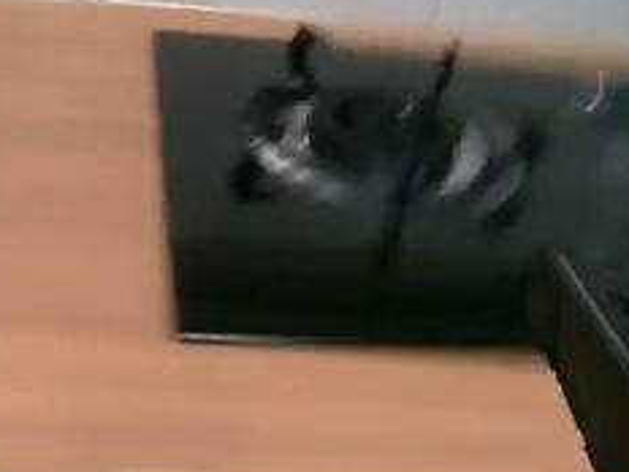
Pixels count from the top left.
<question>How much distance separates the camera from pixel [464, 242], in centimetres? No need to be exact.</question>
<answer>64</answer>
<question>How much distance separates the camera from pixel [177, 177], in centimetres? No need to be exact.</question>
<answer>62</answer>
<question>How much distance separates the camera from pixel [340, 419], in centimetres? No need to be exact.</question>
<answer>47</answer>
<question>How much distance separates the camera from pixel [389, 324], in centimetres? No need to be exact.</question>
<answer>55</answer>
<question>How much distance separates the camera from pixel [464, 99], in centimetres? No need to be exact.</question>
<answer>81</answer>
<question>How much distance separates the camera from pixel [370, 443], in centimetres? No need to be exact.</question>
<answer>46</answer>
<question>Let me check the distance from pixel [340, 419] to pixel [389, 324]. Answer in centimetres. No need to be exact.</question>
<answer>9</answer>
